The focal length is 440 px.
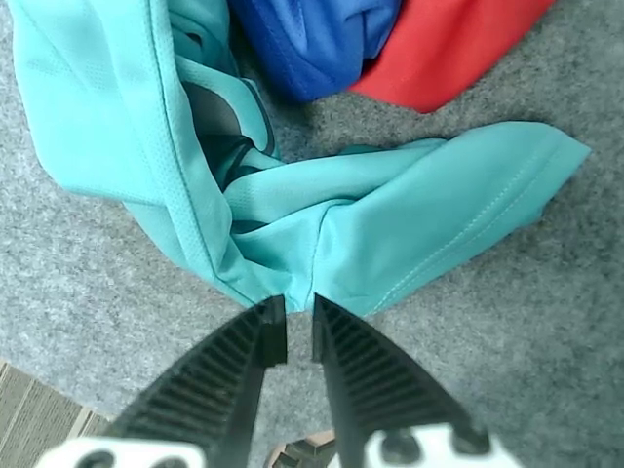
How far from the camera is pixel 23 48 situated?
0.523 ft

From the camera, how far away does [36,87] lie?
163mm

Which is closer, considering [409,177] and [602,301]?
[409,177]

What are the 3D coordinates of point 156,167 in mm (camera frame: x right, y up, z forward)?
(-50, 22, 143)

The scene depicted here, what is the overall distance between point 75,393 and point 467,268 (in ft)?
0.724

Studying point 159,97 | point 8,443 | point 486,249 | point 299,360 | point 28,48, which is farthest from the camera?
point 8,443

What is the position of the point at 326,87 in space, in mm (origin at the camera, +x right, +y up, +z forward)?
(6, 59, 174)

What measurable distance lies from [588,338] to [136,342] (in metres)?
0.226

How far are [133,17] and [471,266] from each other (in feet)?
0.553

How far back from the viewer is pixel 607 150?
19.5 centimetres

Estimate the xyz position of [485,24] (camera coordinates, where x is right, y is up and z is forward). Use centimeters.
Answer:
(6.1, 7.4, 15.5)

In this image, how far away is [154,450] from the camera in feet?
0.238

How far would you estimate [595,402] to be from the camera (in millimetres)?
213

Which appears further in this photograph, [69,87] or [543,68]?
[543,68]

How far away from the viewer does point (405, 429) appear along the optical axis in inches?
2.92

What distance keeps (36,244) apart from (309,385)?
0.534ft

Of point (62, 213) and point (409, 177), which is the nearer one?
point (409, 177)

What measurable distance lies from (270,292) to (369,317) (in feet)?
0.185

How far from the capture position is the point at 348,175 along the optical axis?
176 mm

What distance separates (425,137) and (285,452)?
0.177m

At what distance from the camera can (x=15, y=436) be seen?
1092 millimetres

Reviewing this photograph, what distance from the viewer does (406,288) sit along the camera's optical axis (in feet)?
0.649

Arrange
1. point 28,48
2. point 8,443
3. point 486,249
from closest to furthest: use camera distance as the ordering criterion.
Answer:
point 28,48
point 486,249
point 8,443
